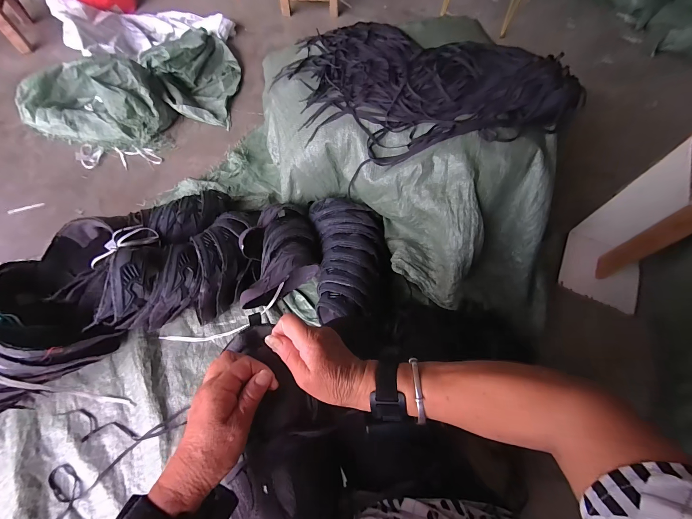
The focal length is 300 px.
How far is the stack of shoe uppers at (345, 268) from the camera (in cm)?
78.4
